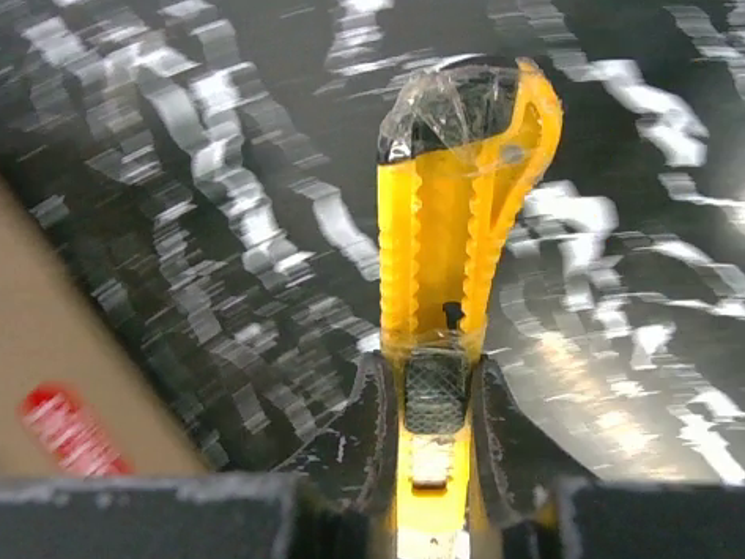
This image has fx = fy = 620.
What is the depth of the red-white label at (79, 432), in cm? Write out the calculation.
Actual span ≈ 2.8 cm
Opposite edges: (54, 454), (95, 420)
Span in pixels = √((95 − 54)² + (454 − 420)²) = 53 px
Depth = focal length × actual span / span in pixels = 620 × 2.8 / 53 = 32.8 cm
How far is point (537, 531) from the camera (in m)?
0.044
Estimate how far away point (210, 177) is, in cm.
33.3
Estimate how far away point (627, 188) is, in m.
0.252
